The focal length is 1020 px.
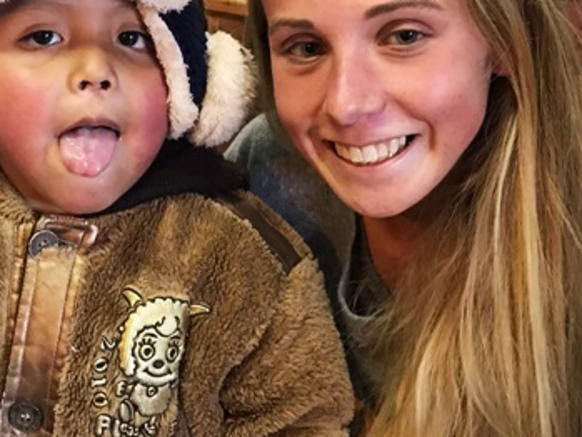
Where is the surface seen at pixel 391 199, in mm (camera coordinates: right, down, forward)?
(88, -18, 934)

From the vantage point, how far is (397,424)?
3.29 feet

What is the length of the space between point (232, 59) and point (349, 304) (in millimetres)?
313

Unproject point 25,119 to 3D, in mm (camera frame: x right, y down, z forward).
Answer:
(-221, -82, 832)

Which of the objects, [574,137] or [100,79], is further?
[574,137]

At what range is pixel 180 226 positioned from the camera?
91 centimetres

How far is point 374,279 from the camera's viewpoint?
1.10 metres

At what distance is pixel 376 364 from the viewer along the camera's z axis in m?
1.07

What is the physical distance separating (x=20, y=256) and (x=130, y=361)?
133 millimetres

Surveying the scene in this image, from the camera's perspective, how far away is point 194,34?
2.90 feet

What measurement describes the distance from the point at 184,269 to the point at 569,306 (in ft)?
1.16

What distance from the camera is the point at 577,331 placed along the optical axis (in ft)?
3.20

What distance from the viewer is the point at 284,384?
89 cm

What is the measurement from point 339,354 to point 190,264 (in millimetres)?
151

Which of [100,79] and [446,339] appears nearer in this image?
[100,79]

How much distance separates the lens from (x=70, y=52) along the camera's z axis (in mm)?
834

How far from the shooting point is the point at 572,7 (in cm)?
103

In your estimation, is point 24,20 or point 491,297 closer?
point 24,20

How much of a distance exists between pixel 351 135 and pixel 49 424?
364mm

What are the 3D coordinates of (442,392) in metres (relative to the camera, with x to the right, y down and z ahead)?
(0.14, 0.16, 0.99)

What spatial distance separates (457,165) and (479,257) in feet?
0.31
